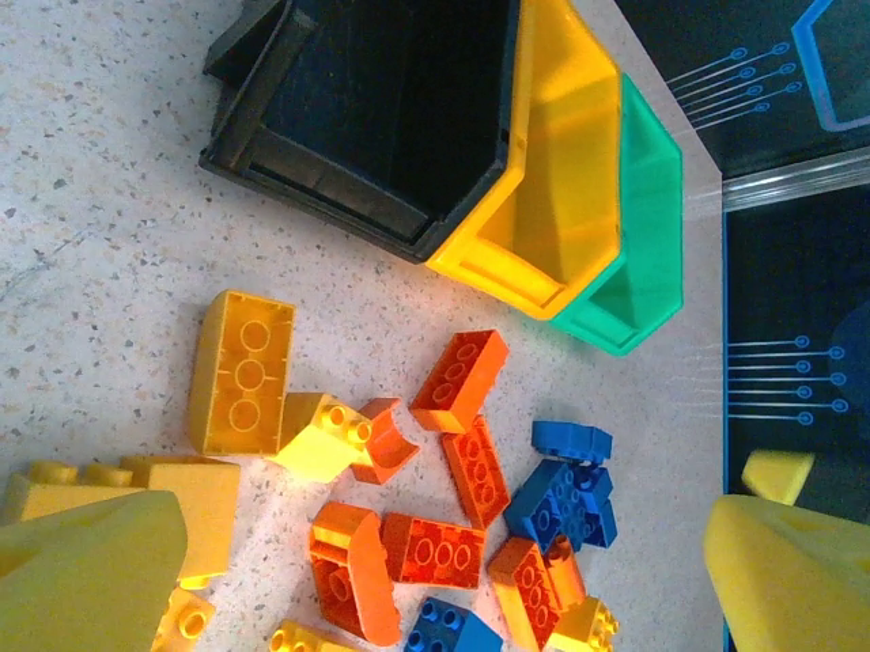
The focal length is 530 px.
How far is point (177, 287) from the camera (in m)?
0.214
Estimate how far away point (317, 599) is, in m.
0.248
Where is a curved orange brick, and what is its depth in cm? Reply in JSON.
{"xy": [348, 556], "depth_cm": 22.6}
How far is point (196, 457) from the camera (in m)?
0.207
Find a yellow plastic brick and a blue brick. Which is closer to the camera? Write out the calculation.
Yellow plastic brick: pixel (242, 352), depth ≈ 21.2 cm
Blue brick: pixel (566, 440), depth ≈ 37.0 cm
Depths: 21.2 < 37.0
Closer to the camera: yellow plastic brick
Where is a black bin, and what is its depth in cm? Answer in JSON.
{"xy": [363, 109], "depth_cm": 29.2}
